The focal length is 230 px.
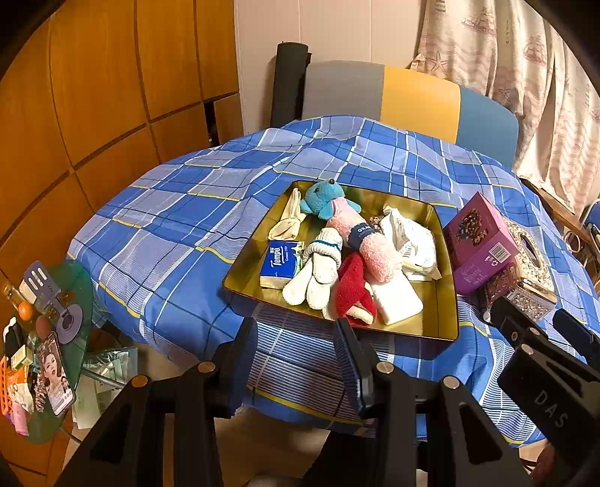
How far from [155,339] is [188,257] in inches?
5.75

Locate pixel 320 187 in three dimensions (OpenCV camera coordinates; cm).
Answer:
(4.3, -12.6, 37.4)

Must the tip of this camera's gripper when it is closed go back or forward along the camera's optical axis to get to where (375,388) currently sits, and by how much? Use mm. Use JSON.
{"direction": "back", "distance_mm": 61}

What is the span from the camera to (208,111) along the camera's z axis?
3.306 feet

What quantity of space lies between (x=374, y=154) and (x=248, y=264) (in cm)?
55.9

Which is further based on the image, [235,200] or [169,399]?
[235,200]

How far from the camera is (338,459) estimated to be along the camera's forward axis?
0.725 ft

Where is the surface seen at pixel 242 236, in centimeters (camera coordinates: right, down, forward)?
(-9.1, -4.5, 39.6)

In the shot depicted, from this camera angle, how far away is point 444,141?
2.513 feet

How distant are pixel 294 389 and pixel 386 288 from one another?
0.168 m

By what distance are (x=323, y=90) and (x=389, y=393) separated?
120.1 cm

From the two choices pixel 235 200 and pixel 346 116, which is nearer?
pixel 235 200

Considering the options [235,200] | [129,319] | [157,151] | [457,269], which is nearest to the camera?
[457,269]

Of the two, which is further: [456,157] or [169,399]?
[456,157]

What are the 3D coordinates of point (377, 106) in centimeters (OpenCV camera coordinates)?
(37.9, -71.7, 83.6)

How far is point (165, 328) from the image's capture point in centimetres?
28.4

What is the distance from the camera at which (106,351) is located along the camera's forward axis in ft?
1.719

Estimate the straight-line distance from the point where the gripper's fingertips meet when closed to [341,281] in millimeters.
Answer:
156

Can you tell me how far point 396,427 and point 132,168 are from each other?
3.342 ft

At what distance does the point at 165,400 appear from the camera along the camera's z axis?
61 mm

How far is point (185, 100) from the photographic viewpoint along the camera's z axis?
2.672 feet

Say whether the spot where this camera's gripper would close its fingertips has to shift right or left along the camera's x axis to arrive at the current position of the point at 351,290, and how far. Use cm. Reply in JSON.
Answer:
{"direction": "right", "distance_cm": 6.5}

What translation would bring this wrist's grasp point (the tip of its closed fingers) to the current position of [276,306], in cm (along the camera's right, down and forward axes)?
(-1.9, 1.2, 10.7)

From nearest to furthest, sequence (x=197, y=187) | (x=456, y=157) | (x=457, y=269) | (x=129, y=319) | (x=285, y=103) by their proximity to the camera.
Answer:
(x=457, y=269), (x=129, y=319), (x=197, y=187), (x=456, y=157), (x=285, y=103)

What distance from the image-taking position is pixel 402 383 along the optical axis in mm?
65

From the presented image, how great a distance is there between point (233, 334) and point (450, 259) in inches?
12.03

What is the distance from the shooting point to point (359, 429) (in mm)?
213
